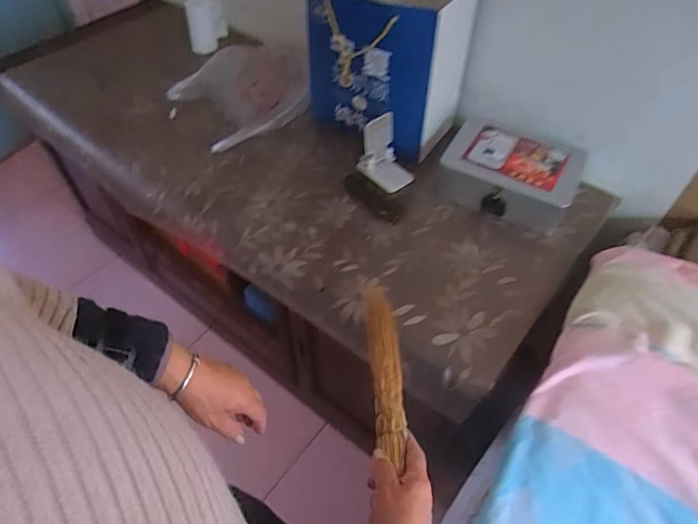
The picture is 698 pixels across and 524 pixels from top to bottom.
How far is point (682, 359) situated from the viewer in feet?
2.09

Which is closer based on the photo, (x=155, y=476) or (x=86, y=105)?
(x=155, y=476)

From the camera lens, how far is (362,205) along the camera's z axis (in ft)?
3.08

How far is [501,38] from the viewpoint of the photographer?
92.1 centimetres

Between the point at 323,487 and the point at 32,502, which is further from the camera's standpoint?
the point at 323,487

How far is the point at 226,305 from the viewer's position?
4.216ft

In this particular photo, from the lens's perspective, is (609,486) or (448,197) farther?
(448,197)

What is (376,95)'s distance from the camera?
3.070ft

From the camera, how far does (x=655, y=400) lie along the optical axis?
0.61m

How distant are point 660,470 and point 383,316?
0.39 metres

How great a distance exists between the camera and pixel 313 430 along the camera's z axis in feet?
4.33

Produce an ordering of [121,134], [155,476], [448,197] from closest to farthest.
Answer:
[155,476] → [448,197] → [121,134]

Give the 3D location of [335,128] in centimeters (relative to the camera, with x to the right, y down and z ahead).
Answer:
(-2.9, -29.6, 105.1)

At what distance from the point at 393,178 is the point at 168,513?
32.38 inches

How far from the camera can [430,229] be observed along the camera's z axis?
90.1 centimetres

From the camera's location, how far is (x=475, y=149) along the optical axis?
901 millimetres

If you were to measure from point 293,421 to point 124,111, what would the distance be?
93.9 cm

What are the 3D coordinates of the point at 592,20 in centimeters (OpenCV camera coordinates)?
(42.5, -42.2, 83.0)

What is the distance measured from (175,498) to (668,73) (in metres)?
0.97

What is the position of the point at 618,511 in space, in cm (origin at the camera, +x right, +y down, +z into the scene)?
(31.6, 29.2, 55.7)

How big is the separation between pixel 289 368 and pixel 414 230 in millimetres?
620

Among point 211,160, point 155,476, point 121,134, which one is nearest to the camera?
point 155,476

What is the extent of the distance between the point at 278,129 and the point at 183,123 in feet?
0.80
